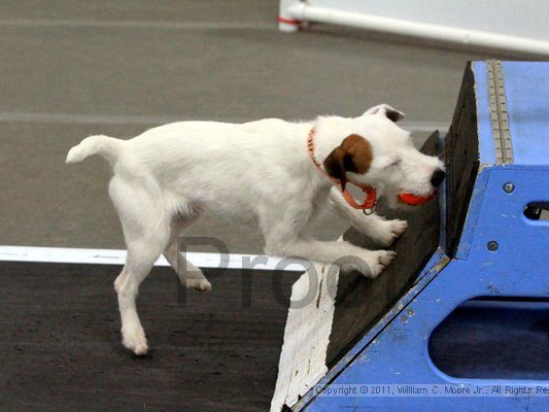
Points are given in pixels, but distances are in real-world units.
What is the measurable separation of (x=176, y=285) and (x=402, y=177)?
198cm

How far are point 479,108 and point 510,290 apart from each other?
1.96ft

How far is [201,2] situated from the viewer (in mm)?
12809

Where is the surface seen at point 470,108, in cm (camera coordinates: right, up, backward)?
(52, 26, -476)

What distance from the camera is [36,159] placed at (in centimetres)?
830

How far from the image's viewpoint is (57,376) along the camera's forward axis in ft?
17.2

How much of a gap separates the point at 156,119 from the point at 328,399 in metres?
4.59

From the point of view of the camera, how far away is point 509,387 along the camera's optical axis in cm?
445

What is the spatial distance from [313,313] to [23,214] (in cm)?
219

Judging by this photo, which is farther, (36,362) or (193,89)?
(193,89)

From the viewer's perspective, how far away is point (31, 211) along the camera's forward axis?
7.39 m

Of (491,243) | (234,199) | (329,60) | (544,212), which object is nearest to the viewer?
(491,243)

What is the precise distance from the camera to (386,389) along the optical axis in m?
4.53

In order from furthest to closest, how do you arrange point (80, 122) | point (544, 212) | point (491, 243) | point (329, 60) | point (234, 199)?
point (329, 60)
point (80, 122)
point (544, 212)
point (234, 199)
point (491, 243)

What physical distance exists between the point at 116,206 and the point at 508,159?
146cm

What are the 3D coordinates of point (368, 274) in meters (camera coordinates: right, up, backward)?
(0.25, -0.19, -4.88)

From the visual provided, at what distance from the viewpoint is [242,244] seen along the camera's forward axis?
22.5ft

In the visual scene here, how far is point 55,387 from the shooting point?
202 inches

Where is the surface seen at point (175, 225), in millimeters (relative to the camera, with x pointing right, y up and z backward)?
(-302, -58, -5494)

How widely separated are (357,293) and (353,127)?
757 millimetres

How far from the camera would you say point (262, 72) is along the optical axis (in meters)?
10.3

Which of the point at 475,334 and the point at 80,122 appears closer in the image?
the point at 475,334

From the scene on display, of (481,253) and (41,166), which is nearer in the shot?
(481,253)
